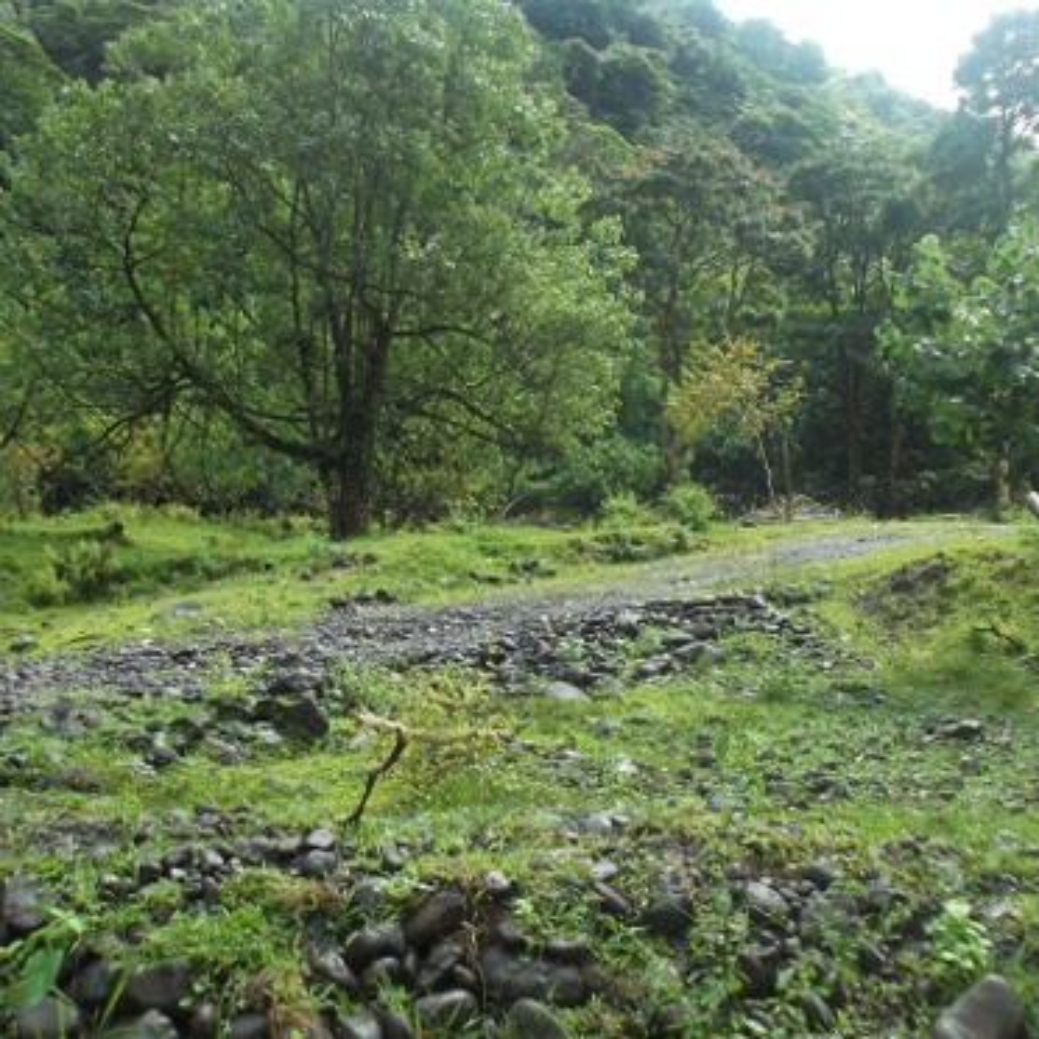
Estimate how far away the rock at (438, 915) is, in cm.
382.2
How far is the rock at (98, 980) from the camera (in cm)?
342.0
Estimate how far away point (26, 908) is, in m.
3.592
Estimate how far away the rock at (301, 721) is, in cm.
666.8
